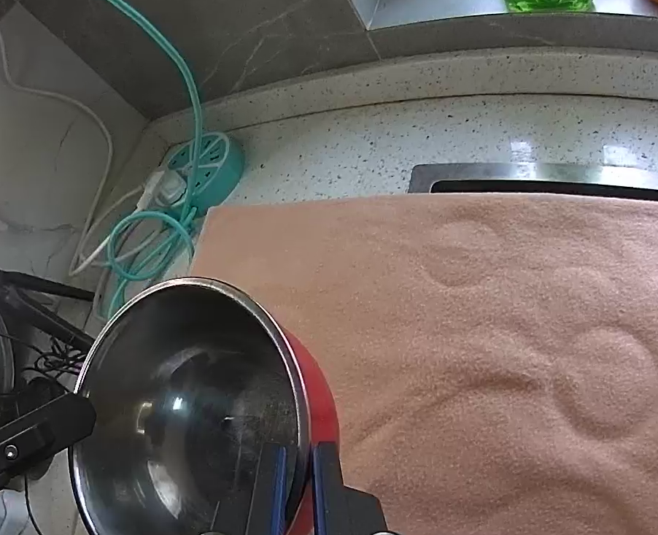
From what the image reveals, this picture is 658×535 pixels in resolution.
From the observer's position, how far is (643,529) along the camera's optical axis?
16.1cm

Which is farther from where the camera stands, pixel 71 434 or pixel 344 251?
pixel 344 251

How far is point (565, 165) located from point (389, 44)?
20.3cm

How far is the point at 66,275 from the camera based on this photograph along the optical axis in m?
0.495

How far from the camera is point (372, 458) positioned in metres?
0.247

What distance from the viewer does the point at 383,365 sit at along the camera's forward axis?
27.5cm

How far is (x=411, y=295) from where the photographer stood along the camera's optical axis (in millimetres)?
296

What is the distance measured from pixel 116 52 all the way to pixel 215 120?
163 millimetres

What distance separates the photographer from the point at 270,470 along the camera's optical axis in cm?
9.8

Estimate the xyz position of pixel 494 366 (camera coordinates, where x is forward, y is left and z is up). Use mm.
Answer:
(244, -96, -54)

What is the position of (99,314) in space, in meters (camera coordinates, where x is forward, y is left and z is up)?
(0.490, 0.275, -0.050)

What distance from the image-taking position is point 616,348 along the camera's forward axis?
21.9 centimetres

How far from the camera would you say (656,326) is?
213mm

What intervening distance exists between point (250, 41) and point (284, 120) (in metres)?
0.113

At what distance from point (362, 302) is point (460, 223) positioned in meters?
0.090

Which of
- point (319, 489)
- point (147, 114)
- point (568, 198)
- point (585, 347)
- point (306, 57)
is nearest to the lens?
point (319, 489)

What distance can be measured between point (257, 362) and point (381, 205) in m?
0.213

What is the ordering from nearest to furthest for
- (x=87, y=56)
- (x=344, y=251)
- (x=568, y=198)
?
(x=568, y=198) → (x=344, y=251) → (x=87, y=56)

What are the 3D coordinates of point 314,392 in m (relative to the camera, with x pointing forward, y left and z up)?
(0.127, 0.004, -0.036)

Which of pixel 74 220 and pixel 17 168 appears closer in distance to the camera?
pixel 17 168

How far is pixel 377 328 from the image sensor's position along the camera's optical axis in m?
0.293

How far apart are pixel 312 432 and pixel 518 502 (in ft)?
0.516

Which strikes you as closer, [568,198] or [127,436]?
[127,436]
